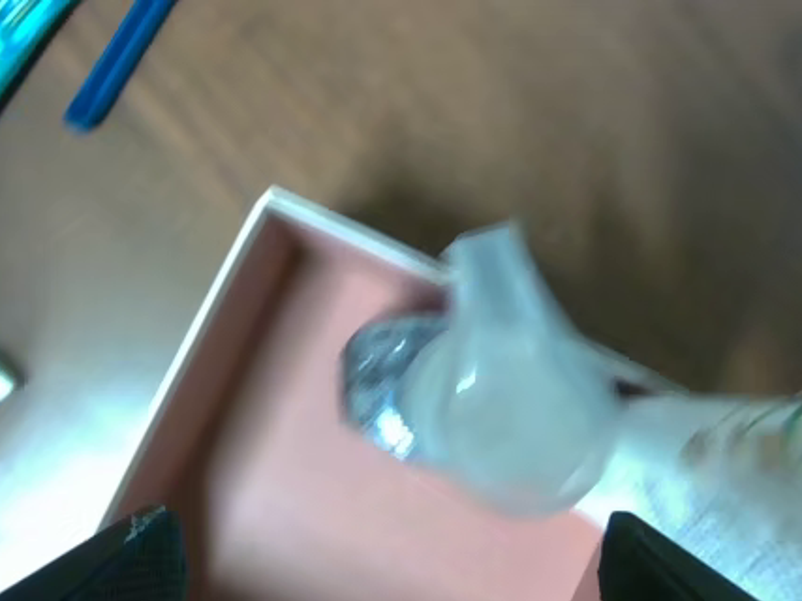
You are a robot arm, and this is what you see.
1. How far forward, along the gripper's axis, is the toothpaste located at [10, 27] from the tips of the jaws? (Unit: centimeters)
About 22.4 centimeters.
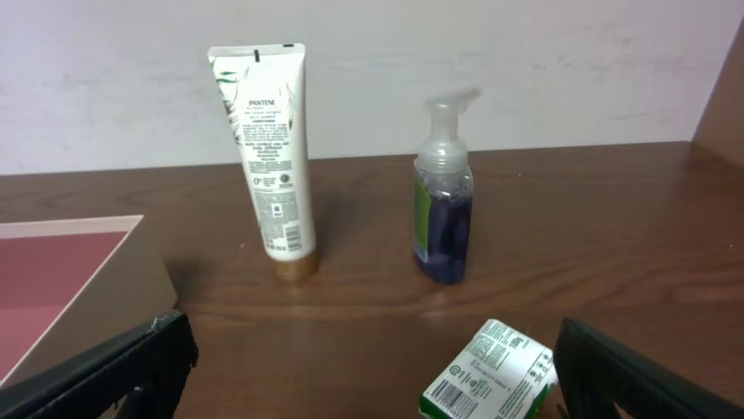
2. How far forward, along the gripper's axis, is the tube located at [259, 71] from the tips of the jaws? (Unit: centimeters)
About 22.9 centimeters.
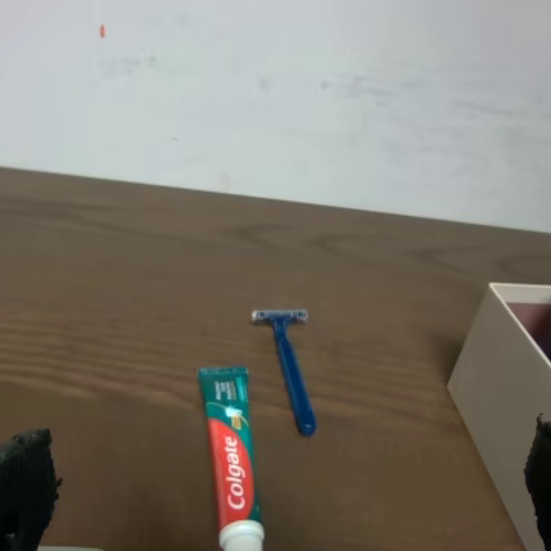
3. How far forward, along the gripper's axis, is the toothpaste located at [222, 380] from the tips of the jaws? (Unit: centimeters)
About 19.8 centimeters.
